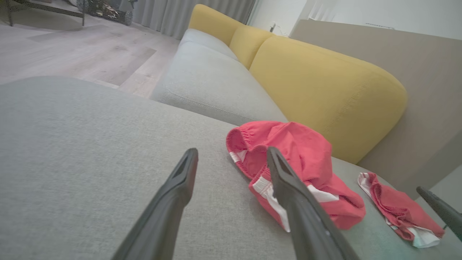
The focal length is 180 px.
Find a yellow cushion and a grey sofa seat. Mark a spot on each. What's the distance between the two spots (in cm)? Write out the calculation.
Yellow cushion: at (334, 93), depth ≈ 65.0 cm
Grey sofa seat: at (207, 85), depth ≈ 64.4 cm
Gap across the image ≈ 47.1 cm
Depth gap = 65.0 − 64.4 = 0.6 cm
Distance = √(gap across the image² + depth gap²) = √(47.1² + 0.6²) = 47.1 cm
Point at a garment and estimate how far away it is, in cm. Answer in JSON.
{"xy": [305, 149], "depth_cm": 29.7}
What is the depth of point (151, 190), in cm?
20.4
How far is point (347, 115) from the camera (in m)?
0.625
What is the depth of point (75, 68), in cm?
104.4
